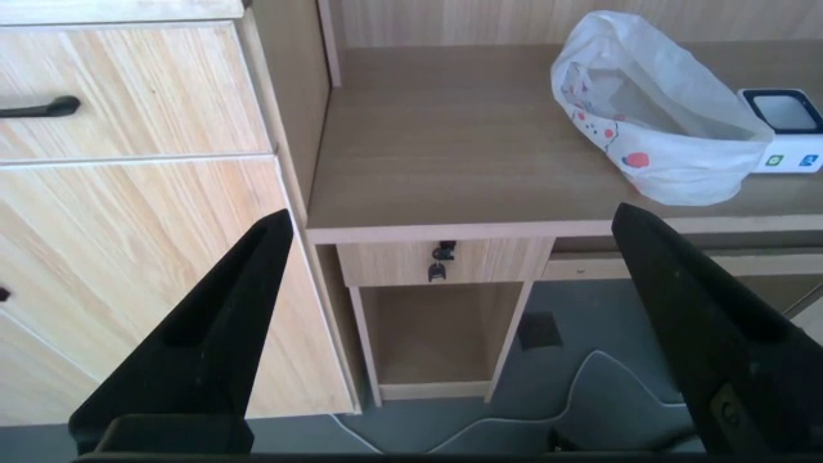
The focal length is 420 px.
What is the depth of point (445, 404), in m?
1.075
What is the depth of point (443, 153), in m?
0.603
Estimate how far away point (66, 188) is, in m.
0.441
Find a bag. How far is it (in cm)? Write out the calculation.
Pixel: (644, 100)
Edges: (571, 34), (738, 191)
Size in the image = √((738 − 571)² + (191 − 34)²) = 229 px
Real size ≈ 33.8 cm
Distance = focal length × real size ÷ size in the image = 420 × 33.8 ÷ 229 = 62.0 cm
